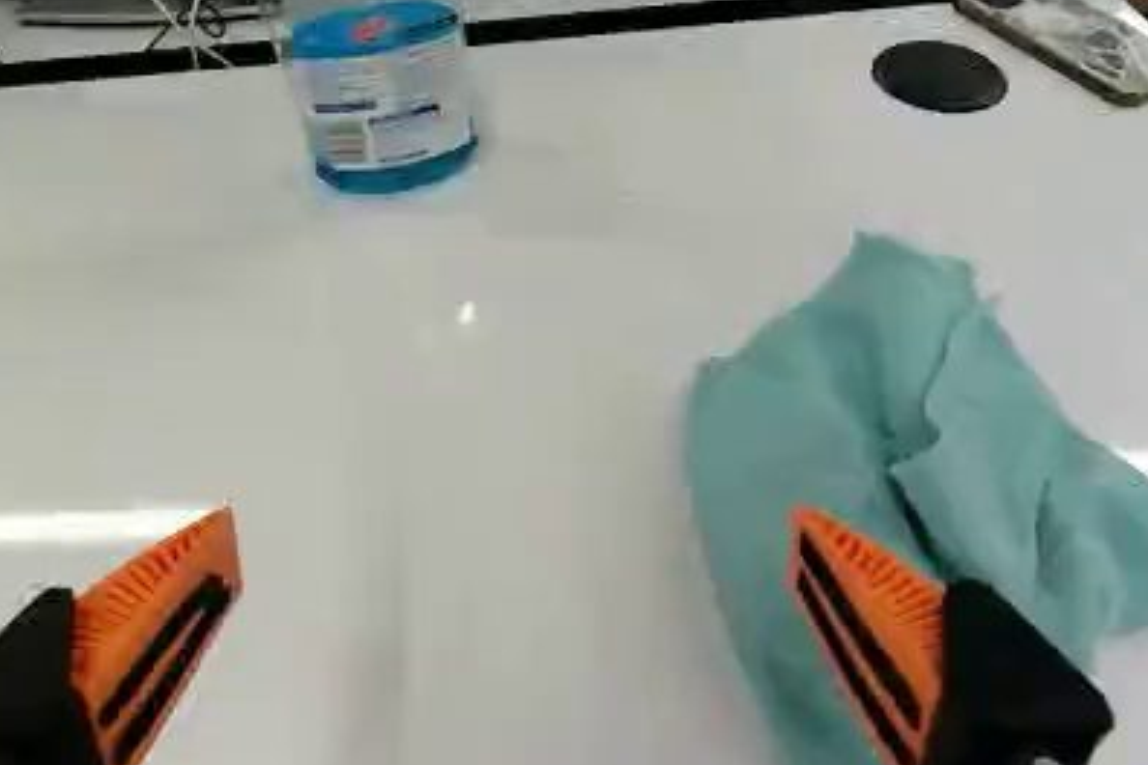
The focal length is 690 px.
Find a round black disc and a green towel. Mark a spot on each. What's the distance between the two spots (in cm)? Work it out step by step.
Round black disc: pixel (940, 76), depth ≈ 49.4 cm
Green towel: pixel (888, 439), depth ≈ 28.9 cm
Offset across the image ≈ 28.5 cm
Depth offset = 49.4 - 28.9 = 20.5 cm
Distance = √(offset across the image² + depth offset²) = √(28.5² + 20.5²) = 35.1 cm
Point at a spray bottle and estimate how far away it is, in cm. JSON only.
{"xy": [378, 88], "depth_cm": 39.6}
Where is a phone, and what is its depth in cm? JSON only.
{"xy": [1082, 36], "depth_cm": 50.1}
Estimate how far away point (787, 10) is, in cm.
57.3
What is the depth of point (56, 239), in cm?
43.8
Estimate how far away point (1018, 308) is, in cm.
37.0
